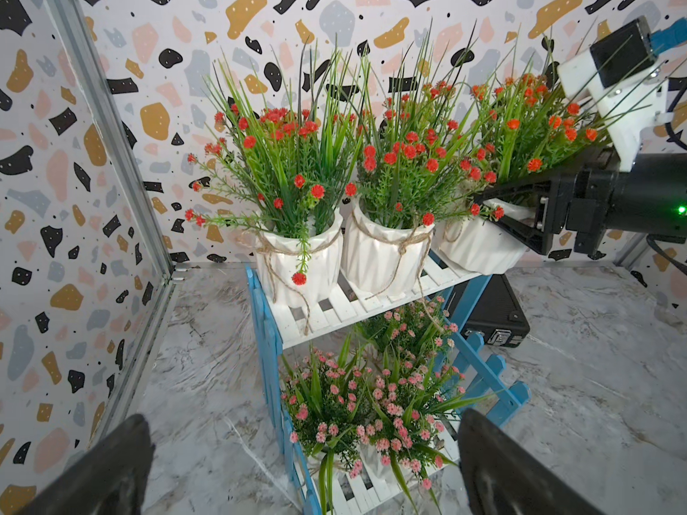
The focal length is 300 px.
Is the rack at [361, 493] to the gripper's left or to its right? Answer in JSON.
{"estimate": "right"}
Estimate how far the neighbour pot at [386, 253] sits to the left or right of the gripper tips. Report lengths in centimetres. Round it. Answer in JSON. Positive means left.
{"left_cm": -8}
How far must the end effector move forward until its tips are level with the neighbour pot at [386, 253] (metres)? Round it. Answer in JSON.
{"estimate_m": 0.21}
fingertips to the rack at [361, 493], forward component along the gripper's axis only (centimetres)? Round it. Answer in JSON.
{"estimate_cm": 17}
